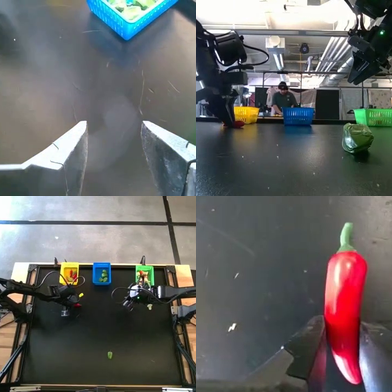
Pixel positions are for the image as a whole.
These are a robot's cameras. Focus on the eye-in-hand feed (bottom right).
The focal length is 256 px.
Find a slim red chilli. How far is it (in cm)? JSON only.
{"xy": [342, 290], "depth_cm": 8.9}
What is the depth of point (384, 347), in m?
0.075
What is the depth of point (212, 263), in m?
0.115
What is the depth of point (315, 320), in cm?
9.7
